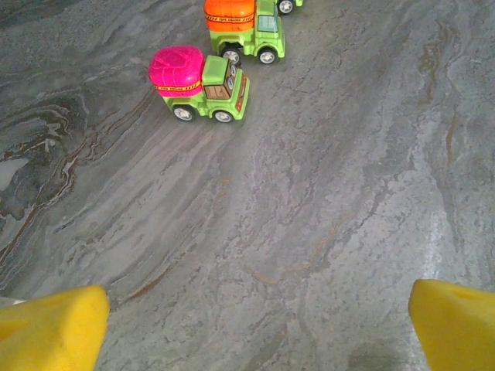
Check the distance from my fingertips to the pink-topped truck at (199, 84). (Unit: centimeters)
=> 11.4 centimeters
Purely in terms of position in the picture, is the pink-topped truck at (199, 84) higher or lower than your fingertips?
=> higher
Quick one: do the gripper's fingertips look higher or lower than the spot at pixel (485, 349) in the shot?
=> higher
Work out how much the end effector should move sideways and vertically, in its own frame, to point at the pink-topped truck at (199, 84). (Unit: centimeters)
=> 2.9 centimeters left, then 5.1 centimeters up
